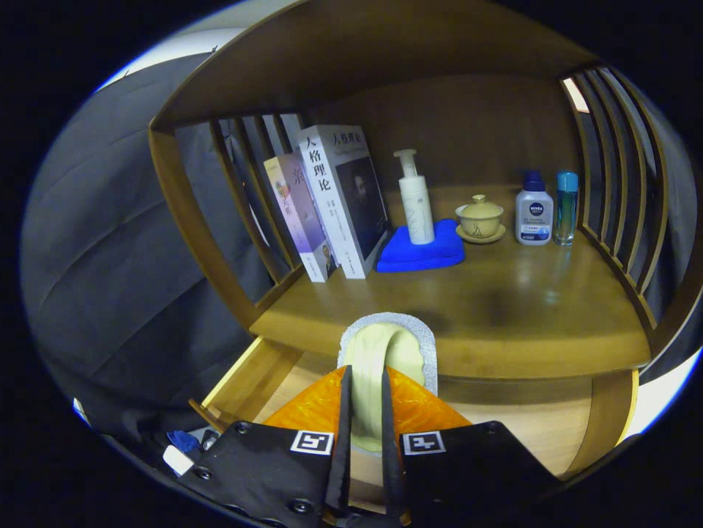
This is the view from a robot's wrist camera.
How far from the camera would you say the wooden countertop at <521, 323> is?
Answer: approximately 20.0 cm
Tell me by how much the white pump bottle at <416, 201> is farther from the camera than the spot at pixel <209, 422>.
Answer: approximately 17.2 cm
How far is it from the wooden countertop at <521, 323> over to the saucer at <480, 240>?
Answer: approximately 19.2 cm
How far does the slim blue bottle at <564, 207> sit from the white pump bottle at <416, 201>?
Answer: approximately 24.8 cm
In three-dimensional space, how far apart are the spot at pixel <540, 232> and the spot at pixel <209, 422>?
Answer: approximately 55.9 cm
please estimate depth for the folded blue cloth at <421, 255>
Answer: approximately 35.0 cm
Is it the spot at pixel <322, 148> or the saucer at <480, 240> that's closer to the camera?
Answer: the spot at pixel <322, 148>
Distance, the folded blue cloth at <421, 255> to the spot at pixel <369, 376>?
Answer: approximately 26.4 cm
